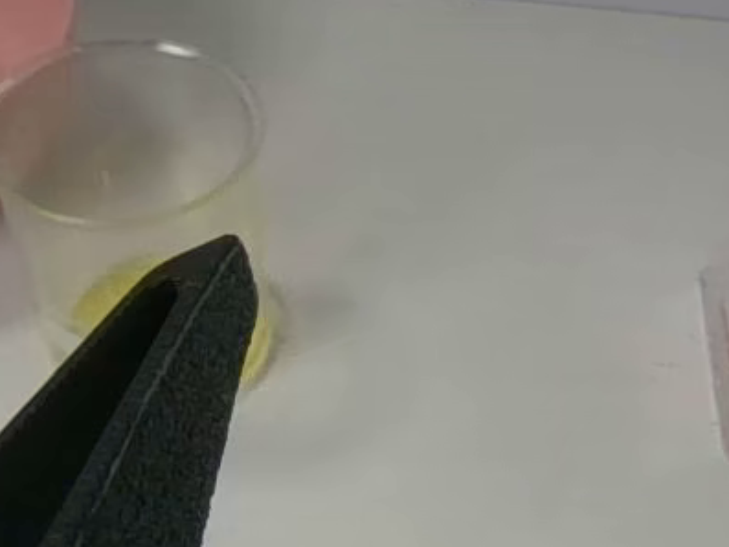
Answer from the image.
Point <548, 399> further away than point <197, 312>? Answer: Yes
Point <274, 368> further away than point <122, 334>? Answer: Yes
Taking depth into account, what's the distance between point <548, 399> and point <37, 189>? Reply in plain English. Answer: I get 19.0 cm.
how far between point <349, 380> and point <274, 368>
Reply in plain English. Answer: Looks like 2.8 cm.
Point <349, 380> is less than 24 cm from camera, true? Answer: No
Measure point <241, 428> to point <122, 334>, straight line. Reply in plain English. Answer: ~33.5 cm
